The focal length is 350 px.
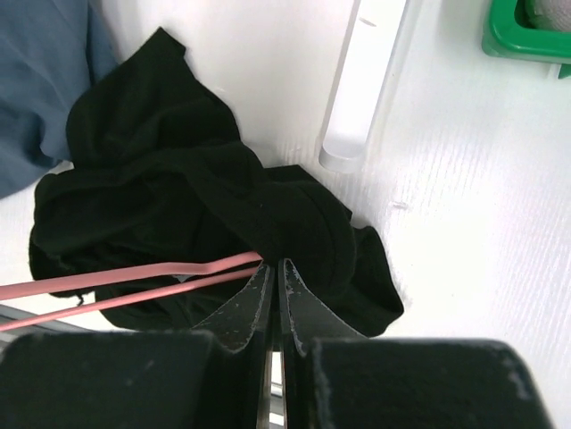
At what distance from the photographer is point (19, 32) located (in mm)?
247

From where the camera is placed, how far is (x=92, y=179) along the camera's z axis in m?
0.25

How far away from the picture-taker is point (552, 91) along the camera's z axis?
9.13 inches

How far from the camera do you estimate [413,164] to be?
25.6 cm

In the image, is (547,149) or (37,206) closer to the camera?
(547,149)

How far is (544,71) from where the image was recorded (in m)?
0.23

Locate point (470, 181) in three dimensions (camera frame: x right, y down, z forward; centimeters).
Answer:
(13.4, -2.6, 25.1)

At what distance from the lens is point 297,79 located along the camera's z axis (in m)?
0.26

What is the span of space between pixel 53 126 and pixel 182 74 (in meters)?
0.12

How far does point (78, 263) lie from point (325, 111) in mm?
214

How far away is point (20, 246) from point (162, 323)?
0.582ft

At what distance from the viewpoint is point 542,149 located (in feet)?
0.78

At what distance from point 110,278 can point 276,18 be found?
0.22 meters

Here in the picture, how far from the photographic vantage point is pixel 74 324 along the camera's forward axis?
34.2 cm

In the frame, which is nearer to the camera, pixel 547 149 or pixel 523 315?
pixel 547 149

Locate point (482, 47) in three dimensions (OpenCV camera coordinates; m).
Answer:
(0.132, -0.114, 0.232)

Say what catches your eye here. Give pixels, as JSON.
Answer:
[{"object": "hanger", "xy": [134, 272]}]
